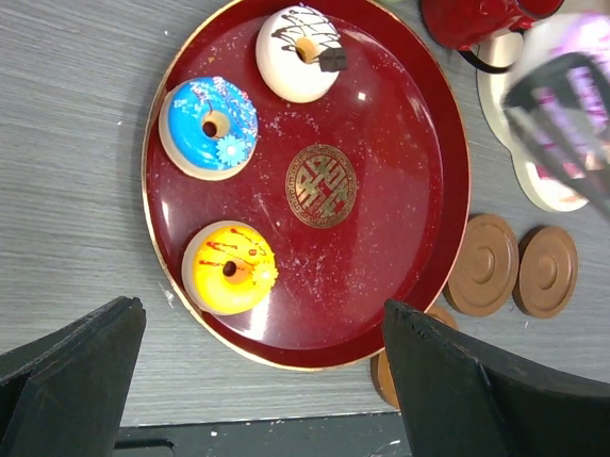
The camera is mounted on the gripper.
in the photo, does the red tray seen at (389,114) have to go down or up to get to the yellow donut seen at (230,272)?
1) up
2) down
2) down

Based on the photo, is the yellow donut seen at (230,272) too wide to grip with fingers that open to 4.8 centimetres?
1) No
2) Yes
2) Yes

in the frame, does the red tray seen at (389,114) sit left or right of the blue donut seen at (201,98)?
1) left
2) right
2) right

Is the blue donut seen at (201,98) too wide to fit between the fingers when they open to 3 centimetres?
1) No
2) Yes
2) Yes

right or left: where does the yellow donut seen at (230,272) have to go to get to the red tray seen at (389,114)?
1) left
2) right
2) right

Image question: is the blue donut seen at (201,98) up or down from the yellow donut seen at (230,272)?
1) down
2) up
2) up

